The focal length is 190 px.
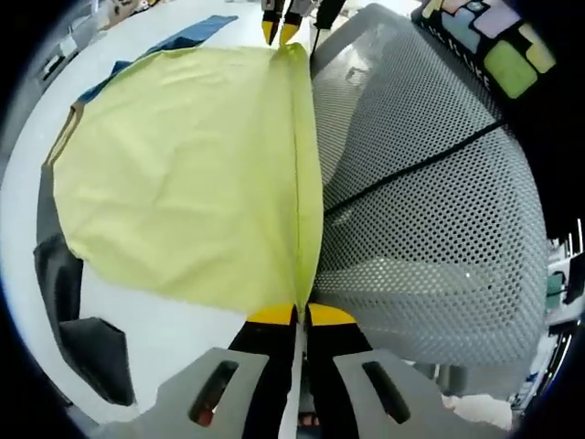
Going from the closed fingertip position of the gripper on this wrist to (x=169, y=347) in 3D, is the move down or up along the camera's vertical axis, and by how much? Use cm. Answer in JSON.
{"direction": "down", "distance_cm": 5.6}

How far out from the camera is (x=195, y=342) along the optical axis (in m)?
0.116

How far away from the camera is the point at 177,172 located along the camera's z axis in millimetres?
147

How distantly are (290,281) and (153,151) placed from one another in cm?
18.1

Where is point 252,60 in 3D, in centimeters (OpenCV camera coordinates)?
(-6.6, -23.6, 21.3)

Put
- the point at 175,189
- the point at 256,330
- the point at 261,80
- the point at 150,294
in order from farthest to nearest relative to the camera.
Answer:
1. the point at 261,80
2. the point at 175,189
3. the point at 150,294
4. the point at 256,330

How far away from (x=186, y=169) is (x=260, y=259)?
0.103 metres

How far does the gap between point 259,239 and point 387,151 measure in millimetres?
129

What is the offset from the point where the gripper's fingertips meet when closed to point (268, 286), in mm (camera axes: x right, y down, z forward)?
(-20, 3, 22)

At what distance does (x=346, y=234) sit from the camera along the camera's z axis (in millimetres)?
159

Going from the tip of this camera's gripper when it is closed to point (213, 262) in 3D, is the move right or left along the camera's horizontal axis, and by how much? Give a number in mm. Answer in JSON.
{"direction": "left", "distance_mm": 62}

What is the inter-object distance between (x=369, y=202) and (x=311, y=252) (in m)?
0.062

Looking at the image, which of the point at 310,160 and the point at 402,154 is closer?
the point at 402,154

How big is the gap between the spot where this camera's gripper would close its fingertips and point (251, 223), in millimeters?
65

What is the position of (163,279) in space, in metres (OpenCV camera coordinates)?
(-0.107, 0.048, 0.123)

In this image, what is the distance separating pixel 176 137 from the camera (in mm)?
155

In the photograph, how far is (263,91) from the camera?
0.197 metres

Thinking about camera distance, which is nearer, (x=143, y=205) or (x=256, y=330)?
(x=256, y=330)

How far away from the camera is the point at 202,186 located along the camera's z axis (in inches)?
5.94

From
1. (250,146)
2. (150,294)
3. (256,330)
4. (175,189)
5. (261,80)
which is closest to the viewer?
(256,330)

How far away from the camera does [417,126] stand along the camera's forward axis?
0.125 meters

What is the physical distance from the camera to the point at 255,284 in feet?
0.470

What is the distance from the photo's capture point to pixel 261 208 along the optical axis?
16.0cm

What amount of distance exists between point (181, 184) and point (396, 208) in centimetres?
17.5

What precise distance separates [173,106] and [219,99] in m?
0.058

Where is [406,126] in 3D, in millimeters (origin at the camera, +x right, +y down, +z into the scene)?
(93, -78, 132)
